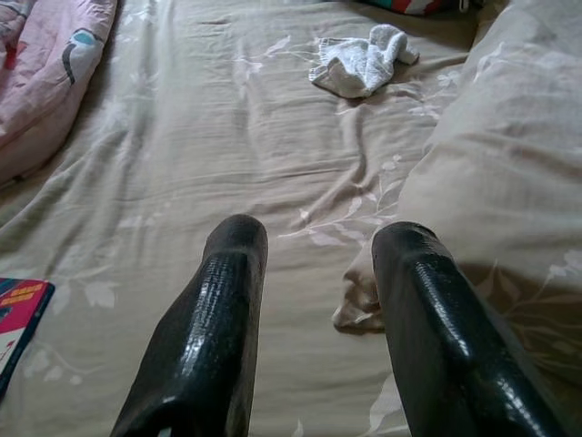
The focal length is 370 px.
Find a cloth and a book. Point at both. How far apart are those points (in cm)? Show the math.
Cloth: pixel (356, 66), depth: about 61.1 cm
Book: pixel (25, 298), depth: about 38.7 cm
Gap across the image: about 51.9 cm
Depth gap = 61.1 - 38.7 = 22.4 cm
Total distance = sqrt(gap across the image^2 + depth gap^2) = sqrt(51.9^2 + 22.4^2) = 56.5 cm
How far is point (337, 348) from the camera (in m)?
0.350
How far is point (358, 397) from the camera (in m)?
0.323
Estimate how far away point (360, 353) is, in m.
0.345
